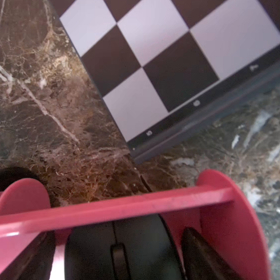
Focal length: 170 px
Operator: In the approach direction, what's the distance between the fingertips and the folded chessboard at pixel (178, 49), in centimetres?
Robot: The folded chessboard at pixel (178, 49): 3.3 cm.
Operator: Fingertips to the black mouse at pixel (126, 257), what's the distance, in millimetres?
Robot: Looks like 21 mm.
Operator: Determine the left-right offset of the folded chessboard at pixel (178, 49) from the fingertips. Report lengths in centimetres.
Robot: 3.0 cm right to line up with the folded chessboard at pixel (178, 49).
